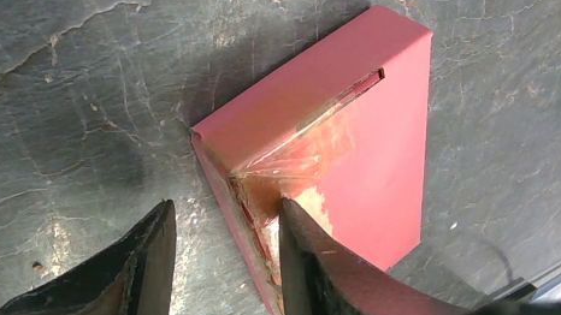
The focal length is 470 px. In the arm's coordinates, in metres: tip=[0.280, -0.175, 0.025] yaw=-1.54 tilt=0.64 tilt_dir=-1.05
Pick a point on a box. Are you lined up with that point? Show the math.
Box: pixel (325, 135)
Spot straight below the gripper: (219, 206)
Gap right in the image ≈ 0.030 m
Gap up in the image ≈ 0.023 m
Image right, in the arm's axes = (cos(yaw), sin(yaw)) = (cos(-1.54), sin(-1.54)) = (0.031, -1.000)
Image up, in the arm's axes = (-sin(yaw), cos(yaw)) = (1.000, 0.031)
Move = gap right × image right + gap up × image up = 0.030 × (0.031, -1.000) + 0.023 × (1.000, 0.031) = (0.024, -0.029) m
Goal = tip + move = (0.280, -0.175) + (0.024, -0.029) = (0.304, -0.204) m
Length of the move = √(0.024² + (-0.029)²) = 0.038 m
Lined up (within 0.02 m)? 0.038 ≥ 0.02, so no
